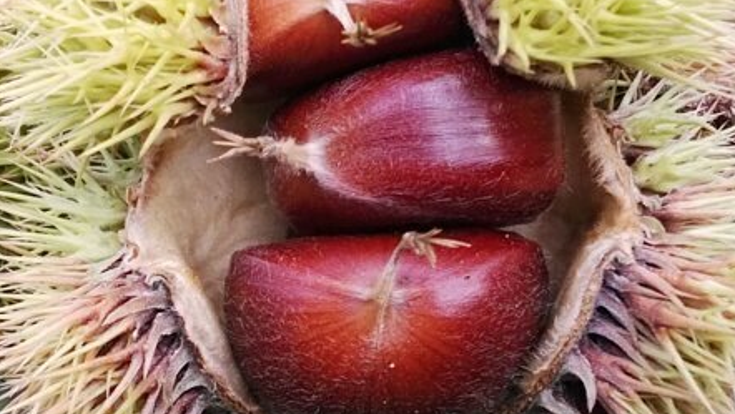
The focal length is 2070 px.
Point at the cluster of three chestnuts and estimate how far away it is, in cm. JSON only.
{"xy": [386, 182], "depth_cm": 18.4}
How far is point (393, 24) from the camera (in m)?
0.183
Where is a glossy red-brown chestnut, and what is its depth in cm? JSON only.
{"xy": [386, 330], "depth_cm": 17.8}
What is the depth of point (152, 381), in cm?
18.7
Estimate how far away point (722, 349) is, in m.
0.194
